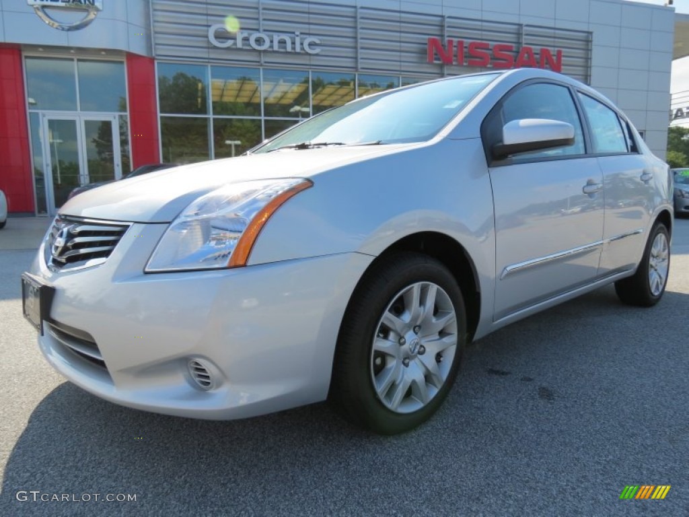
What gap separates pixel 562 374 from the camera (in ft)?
8.96

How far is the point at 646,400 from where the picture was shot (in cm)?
243

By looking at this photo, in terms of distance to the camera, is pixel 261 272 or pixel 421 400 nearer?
pixel 261 272

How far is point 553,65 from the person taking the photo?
56.6 feet

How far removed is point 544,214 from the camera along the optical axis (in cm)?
260

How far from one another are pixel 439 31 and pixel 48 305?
16.5 meters

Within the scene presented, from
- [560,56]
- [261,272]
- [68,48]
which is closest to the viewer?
[261,272]

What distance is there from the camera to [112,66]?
45.0 feet

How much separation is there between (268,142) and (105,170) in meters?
12.2

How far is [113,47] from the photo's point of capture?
1313 cm

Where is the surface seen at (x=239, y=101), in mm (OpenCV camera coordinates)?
(-2950, -4412, 14641)

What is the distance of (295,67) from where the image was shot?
1484cm

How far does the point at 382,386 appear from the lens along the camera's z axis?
1975 mm

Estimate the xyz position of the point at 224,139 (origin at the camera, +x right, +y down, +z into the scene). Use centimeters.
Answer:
(-340, -337, 1471)

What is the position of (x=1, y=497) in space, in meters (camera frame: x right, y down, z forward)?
(-1.13, 0.79, 1.71)

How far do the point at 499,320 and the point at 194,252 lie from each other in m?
1.55

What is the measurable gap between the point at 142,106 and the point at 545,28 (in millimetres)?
13077

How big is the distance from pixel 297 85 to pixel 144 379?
14.4 meters

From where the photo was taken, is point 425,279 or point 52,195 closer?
point 425,279

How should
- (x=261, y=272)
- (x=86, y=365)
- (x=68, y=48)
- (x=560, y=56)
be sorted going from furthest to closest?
(x=560, y=56) → (x=68, y=48) → (x=86, y=365) → (x=261, y=272)

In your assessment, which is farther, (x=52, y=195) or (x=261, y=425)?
(x=52, y=195)

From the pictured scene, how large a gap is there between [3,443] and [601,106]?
12.8 ft

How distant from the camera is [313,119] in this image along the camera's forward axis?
139 inches
